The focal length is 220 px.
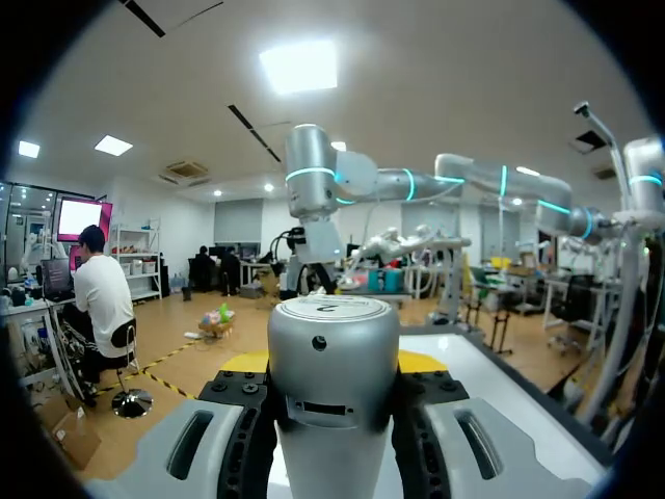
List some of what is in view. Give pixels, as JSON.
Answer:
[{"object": "probe", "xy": [333, 374]}]

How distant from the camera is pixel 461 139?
238.9cm

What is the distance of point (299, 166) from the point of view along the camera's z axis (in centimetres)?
38.9

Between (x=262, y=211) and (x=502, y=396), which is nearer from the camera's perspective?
(x=502, y=396)

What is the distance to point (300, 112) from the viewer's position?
2119mm

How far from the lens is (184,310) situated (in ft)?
10.085

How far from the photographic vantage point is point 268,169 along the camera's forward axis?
149.98 inches

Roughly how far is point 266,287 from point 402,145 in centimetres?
323.1

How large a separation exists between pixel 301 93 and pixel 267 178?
2.611 metres

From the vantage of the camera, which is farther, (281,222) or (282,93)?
(281,222)

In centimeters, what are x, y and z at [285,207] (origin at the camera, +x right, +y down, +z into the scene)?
(-127.0, -121.1, 513.4)

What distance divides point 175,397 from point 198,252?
476.9cm

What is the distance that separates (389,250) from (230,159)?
3.113 metres

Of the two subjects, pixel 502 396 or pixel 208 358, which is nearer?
pixel 502 396

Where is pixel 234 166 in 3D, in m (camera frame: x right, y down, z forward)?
(-1.893, -1.659, 3.472)

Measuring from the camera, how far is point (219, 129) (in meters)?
2.191

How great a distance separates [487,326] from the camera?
251.1 cm

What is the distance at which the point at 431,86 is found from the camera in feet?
4.923
